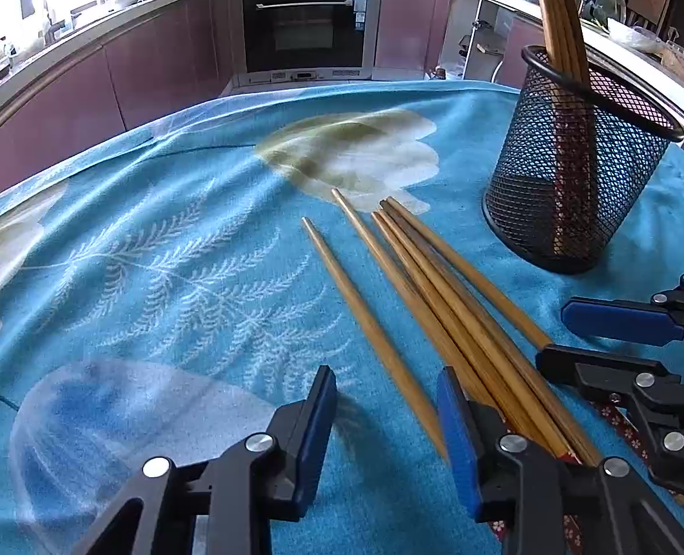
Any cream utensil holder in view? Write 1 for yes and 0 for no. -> 0
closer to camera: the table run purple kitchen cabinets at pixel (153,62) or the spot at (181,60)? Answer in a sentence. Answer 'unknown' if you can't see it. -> The table run purple kitchen cabinets at pixel (153,62) is nearer.
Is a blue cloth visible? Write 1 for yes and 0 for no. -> 1
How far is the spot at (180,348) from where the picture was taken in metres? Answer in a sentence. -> It's 0.135 metres away.
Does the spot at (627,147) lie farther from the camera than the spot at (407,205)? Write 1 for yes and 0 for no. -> 0
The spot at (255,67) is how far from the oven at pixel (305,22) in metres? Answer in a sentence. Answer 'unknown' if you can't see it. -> I get 0.443 metres.
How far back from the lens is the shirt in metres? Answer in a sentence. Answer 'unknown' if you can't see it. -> unknown
